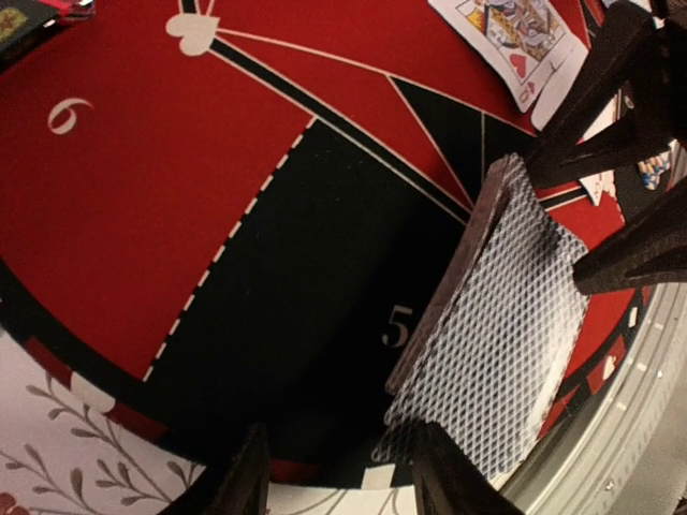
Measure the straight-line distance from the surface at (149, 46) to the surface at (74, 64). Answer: Roughly 1in in a straight line.
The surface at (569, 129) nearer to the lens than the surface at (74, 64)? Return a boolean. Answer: False
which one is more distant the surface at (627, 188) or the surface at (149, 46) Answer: I'd go with the surface at (627, 188).
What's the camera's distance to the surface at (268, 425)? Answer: The surface at (268, 425) sits about 4in away.
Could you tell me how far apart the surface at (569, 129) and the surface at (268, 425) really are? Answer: I'd say 5in.
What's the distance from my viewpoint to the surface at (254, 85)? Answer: Roughly 4in from the viewpoint.
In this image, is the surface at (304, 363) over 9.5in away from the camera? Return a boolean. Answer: False
